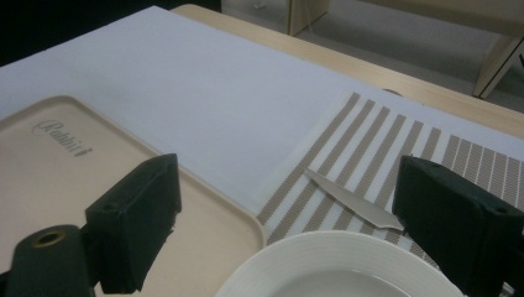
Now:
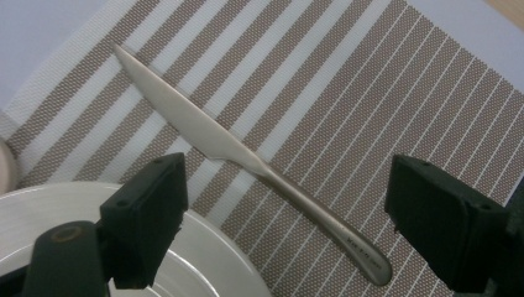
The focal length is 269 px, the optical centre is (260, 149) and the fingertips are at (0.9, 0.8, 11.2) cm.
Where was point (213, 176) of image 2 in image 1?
[383, 240]
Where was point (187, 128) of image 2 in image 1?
[358, 210]
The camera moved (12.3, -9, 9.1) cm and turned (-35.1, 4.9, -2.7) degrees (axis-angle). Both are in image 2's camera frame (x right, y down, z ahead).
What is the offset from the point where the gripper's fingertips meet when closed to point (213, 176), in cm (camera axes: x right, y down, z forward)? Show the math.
In image 1: (383, 240)
Lens distortion: small
Corrected for the turn = (383, 240) rotated by (35.1, -4.9, 2.7) degrees = (354, 75)
Shift in x = 354 - 213 = 141 px
Pixels from centre = 354 - 260 = 94 px
Depth = (focal length · move right - pixels from centre · move ahead) / shift = (269 · 12.3 - 94 · 9.1) / 141 = (3308.7 - 855.4) / 141 = 2453.3 / 141 = 17.4 cm
Right of the camera = (x - centre x) · depth / focal length = (213 - 260) · 17.4 / 269 = -3.0 cm
Down from the camera = (y - centre y) · depth / focal length = (176 - 149) · 17.4 / 269 = 1.7 cm
Offset = (right, down, depth) - fingertips = (-3.0, 1.7, 17.4) - (0.9, 0.8, 11.2) = (-3.9, 0.9, 6.2) cm
Between the fingers? no
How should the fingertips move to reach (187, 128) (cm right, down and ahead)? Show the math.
In image 1: (358, 210)
Lens distortion: small
Corrected for the turn = (358, 210) rotated by (35.1, -4.9, 2.7) degrees = (337, 44)
Shift in x = 337 - 187 = 150 px
Pixels from centre = 337 - 260 = 77 px
Depth = (focal length · move right - pixels from centre · move ahead) / shift = (269 · 12.3 - 77 · 9.1) / 150 = (3308.7 - 700.7) / 150 = 2608 / 150 = 17.4 cm
Right of the camera = (x - centre x) · depth / focal length = (187 - 260) · 17.4 / 269 = -4.7 cm
Down from the camera = (y - centre y) · depth / focal length = (128 - 149) · 17.4 / 269 = -1.4 cm
Offset = (right, down, depth) - fingertips = (-4.7, -1.4, 17.4) - (0.9, 0.8, 11.2) = (-5.6, -2.2, 6.2) cm
Between the fingers? no
